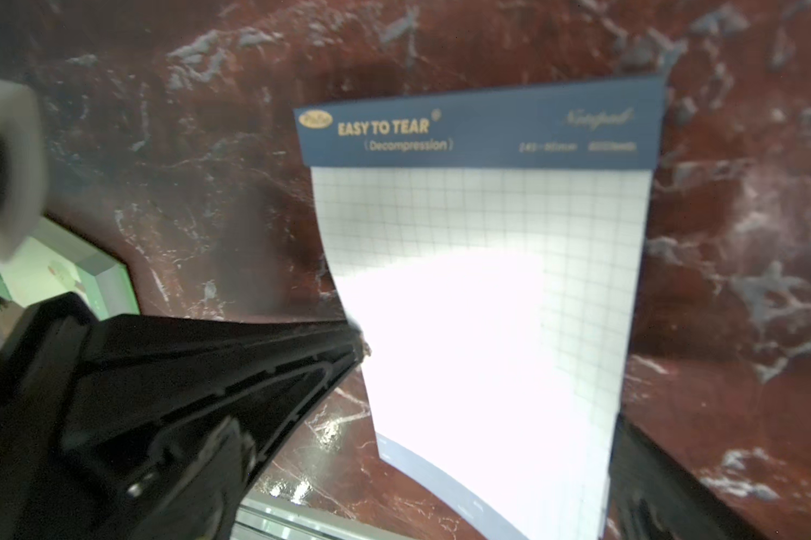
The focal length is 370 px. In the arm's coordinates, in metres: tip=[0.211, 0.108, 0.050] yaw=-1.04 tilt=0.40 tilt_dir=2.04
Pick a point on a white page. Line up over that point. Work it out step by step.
White page: at (486, 266)
Where the gripper would land: (456, 361)
Error right in the picture ≈ 0.008 m
Error up in the picture ≈ 0.035 m
Picture right, in the arm's axes = (cos(yaw), sin(yaw)) = (cos(-1.04), sin(-1.04)) = (0.506, -0.862)
Picture up, in the arm's axes = (-sin(yaw), cos(yaw)) = (0.862, 0.506)
Move = error right · picture right + error up · picture up = 0.008 · (0.506, -0.862) + 0.035 · (0.862, 0.506) = (0.034, 0.011) m
Target = tip + move = (0.211, 0.108) + (0.034, 0.011) = (0.245, 0.119) m
Distance to move = √(0.034² + 0.011²) = 0.036 m
Lined up before moving (within 0.02 m)? 0.036 ≥ 0.02, so no
